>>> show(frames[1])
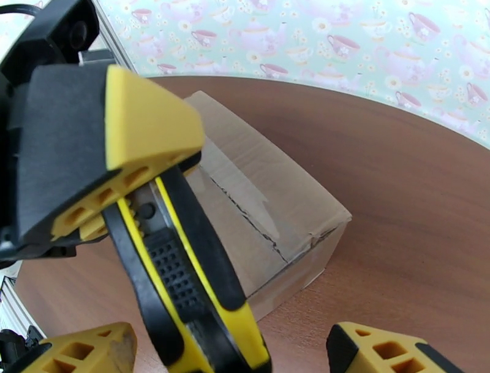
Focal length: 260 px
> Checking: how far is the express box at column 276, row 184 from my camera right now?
about 210 mm
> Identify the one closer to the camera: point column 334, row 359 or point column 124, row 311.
point column 334, row 359
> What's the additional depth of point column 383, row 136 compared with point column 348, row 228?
about 58 mm
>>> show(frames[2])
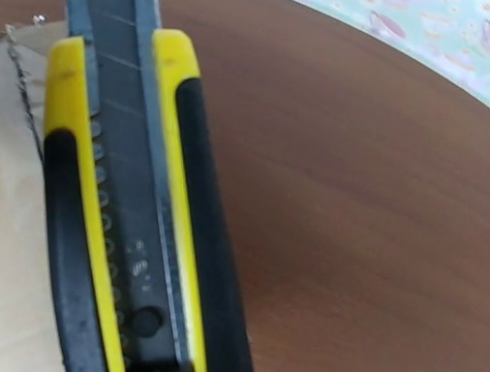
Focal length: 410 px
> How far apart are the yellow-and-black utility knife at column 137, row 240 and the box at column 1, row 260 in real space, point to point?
about 155 mm
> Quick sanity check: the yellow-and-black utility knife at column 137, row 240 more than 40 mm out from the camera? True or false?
true
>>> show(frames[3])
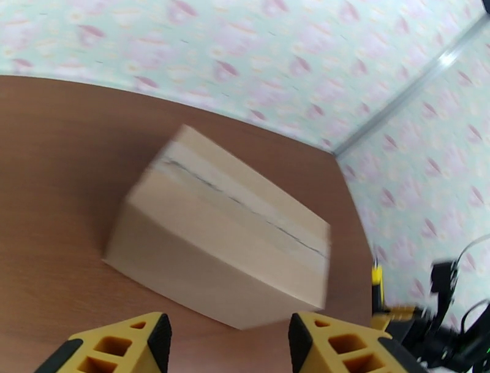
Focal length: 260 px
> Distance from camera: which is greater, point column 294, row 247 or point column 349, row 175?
point column 349, row 175
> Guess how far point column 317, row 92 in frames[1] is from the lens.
about 479 mm
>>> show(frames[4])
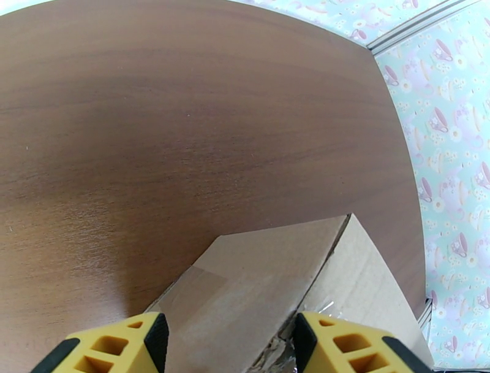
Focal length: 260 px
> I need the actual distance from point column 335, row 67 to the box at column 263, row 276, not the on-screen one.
about 427 mm
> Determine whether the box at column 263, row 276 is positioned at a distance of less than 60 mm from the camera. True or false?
false
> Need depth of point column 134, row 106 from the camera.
about 233 mm
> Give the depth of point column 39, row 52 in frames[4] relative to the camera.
about 185 mm
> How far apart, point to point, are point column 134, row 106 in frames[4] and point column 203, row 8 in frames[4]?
about 194 mm
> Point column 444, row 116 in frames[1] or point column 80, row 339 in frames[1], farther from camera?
point column 444, row 116 in frames[1]
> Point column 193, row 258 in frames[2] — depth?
about 66 mm
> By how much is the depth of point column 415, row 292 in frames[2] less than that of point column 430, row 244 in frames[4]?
124 mm
